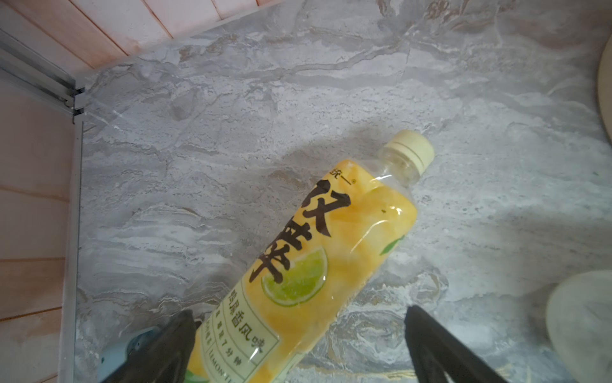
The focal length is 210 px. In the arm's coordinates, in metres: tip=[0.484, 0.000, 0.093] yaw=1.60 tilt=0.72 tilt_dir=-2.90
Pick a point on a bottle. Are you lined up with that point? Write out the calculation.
Bottle: at (351, 221)
Going straight down, the gripper lands at: (306, 308)
Error right in the picture ≈ 0.027 m
Error up in the picture ≈ 0.044 m
Picture right, in the arm's axes = (cos(yaw), sin(yaw)) = (cos(1.60), sin(1.60)) = (-0.029, 1.000)
Picture up, in the arm's axes = (-sin(yaw), cos(yaw)) = (-1.000, -0.029)
Move = error right × picture right + error up × picture up = 0.027 × (-0.029, 1.000) + 0.044 × (-1.000, -0.029) = (-0.045, 0.026) m
New position = tip + move = (0.484, 0.000) + (-0.045, 0.026) = (0.439, 0.026) m
Distance to move = √((-0.045)² + 0.026²) = 0.052 m
Lined up (within 0.02 m)? 0.052 ≥ 0.02, so no
